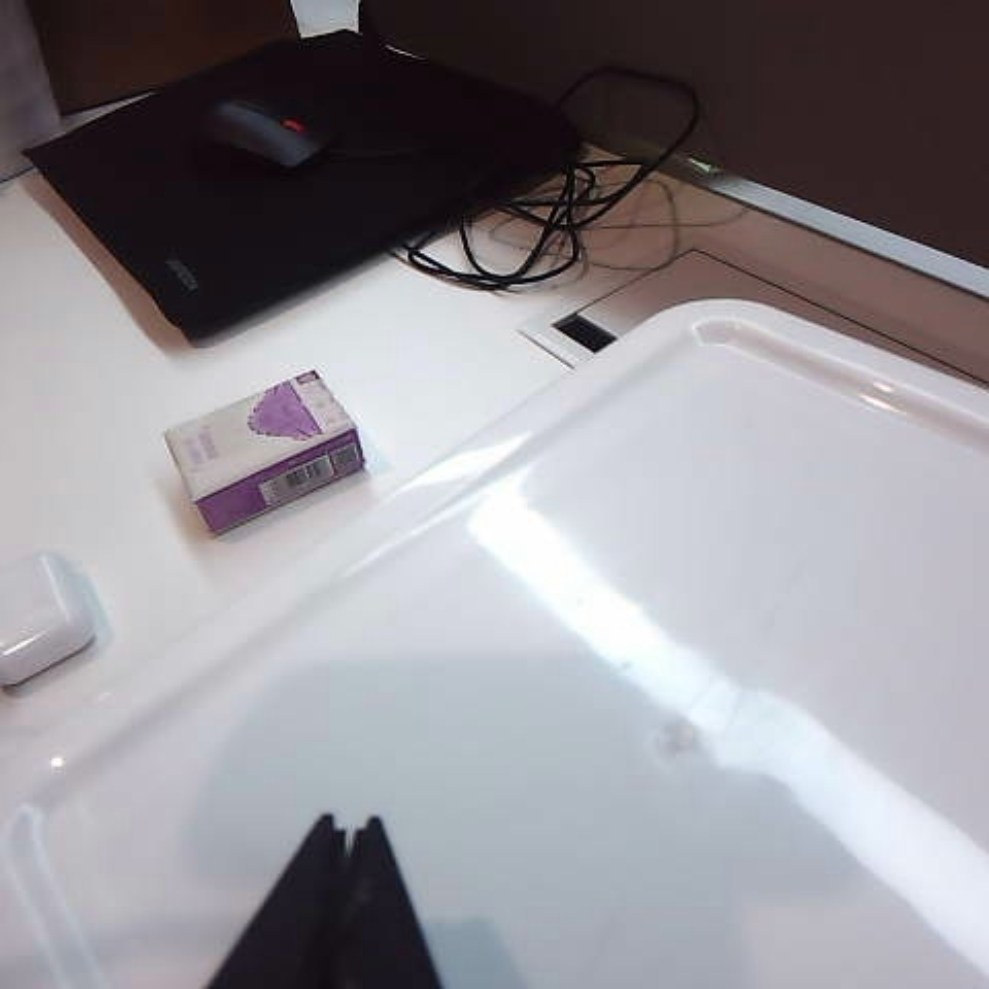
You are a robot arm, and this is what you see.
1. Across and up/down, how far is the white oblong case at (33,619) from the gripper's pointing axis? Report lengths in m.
0.15 m to the left, 0.15 m down
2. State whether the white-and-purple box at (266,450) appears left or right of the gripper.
left
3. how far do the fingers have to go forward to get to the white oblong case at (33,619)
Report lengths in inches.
about 9 in
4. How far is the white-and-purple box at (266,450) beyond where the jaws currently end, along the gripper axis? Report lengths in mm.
about 285 mm
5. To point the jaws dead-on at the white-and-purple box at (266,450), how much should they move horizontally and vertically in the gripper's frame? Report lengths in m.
0.07 m to the left, 0.11 m down
